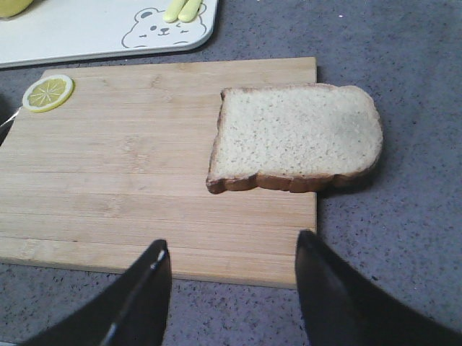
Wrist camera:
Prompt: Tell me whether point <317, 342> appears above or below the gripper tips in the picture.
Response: Below.

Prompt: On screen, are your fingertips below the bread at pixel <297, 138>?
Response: Yes.

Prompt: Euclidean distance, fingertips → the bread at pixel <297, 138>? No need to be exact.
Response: 19 cm.

